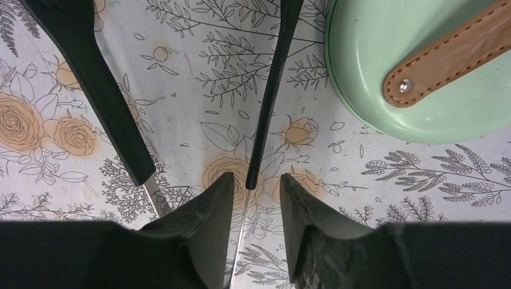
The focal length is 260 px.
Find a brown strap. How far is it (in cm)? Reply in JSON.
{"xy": [478, 41], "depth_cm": 9.8}
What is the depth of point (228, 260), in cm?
19.3
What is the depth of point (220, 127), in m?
0.157
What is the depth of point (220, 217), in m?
0.095
